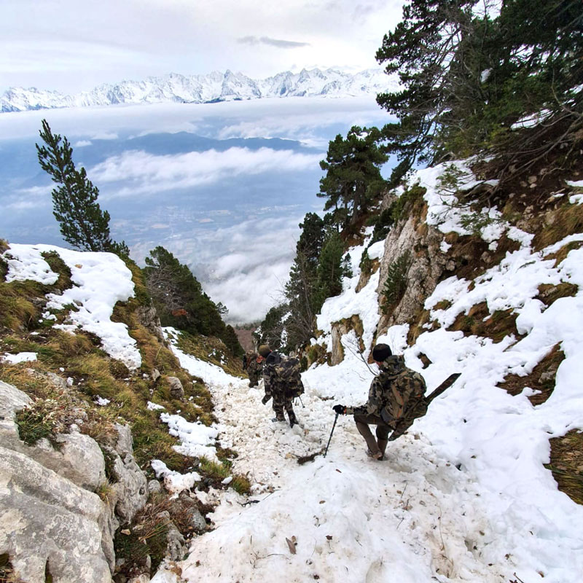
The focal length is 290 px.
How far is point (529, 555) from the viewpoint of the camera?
3590 mm

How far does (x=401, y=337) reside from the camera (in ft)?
37.6

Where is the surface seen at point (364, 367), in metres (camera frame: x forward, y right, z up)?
(11.86, 2.95, -3.07)

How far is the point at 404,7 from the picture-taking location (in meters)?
13.7

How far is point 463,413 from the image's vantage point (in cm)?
633

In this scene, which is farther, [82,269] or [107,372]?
[82,269]

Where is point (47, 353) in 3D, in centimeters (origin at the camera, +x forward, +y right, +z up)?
(754, -626, -158)

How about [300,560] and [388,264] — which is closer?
[300,560]

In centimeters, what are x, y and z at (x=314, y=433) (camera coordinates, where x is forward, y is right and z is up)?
(743, 58, -358)

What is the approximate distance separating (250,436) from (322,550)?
4.12 metres

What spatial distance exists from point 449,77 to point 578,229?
8.91 metres

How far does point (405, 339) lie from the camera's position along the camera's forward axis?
439 inches

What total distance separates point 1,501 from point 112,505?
55.4 inches

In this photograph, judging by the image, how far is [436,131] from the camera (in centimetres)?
1316

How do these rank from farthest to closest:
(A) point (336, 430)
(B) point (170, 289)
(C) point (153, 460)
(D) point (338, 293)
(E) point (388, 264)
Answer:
(B) point (170, 289) → (D) point (338, 293) → (E) point (388, 264) → (A) point (336, 430) → (C) point (153, 460)

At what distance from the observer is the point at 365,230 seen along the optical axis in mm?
38344

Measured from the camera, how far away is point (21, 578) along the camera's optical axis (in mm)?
2432

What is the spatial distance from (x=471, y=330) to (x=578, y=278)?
261 centimetres

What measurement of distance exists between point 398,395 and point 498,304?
200 inches

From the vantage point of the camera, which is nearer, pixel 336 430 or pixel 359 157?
pixel 336 430

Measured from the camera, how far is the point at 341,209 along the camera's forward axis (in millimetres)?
41000

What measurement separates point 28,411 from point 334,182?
34.4 m

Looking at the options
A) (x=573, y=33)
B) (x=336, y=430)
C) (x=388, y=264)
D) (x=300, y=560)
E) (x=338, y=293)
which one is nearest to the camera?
(x=300, y=560)
